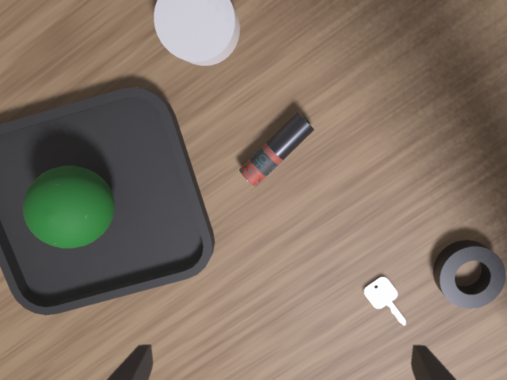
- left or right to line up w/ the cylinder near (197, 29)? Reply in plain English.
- In this image, the cylinder near (197, 29) sits on the gripper's left.
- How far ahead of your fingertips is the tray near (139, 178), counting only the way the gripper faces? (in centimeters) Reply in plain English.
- The forward offset of the tray near (139, 178) from the gripper's fingertips along the gripper's axis is 25.9 cm.
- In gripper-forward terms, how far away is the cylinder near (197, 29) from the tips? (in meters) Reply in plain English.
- Ignoring sideways offset, the cylinder near (197, 29) is ahead of the fingertips along the approach axis by 0.241 m.
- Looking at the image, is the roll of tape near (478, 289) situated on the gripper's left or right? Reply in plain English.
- Relative to the end effector, the roll of tape near (478, 289) falls on the right.
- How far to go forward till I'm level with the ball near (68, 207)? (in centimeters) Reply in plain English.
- The along-axis distance from the fingertips to the ball near (68, 207) works out to 19.5 cm.
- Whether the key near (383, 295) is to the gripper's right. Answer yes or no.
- yes
